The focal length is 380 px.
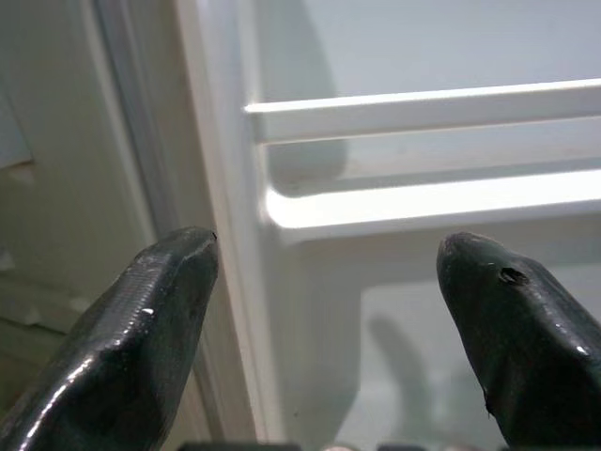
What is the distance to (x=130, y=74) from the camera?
0.643ft

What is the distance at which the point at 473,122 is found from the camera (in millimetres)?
140

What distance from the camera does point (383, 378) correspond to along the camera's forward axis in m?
0.278

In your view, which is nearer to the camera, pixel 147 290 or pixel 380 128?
pixel 147 290

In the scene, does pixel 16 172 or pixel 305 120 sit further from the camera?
pixel 16 172

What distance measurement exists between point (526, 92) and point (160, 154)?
7.04 inches

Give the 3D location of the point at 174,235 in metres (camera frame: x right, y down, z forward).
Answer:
(-0.031, 0.002, 0.092)

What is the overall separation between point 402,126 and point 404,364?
196 mm

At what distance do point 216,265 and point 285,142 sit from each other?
58mm

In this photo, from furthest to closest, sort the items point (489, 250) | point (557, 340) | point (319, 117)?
point (319, 117), point (489, 250), point (557, 340)

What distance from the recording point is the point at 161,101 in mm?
197

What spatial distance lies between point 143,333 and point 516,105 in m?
0.142

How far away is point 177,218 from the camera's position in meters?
0.230

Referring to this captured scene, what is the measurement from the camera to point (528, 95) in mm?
133

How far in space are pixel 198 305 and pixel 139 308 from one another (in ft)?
0.076

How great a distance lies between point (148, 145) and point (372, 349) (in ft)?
0.638

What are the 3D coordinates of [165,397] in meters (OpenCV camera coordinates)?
(-0.025, 0.032, 0.070)

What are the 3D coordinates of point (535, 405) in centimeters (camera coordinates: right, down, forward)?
(4.0, 3.1, 6.4)

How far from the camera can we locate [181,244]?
0.269ft

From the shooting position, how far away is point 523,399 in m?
0.067

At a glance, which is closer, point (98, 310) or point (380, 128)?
point (98, 310)

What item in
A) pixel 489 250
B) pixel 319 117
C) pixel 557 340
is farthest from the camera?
pixel 319 117

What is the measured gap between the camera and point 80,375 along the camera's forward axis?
54mm
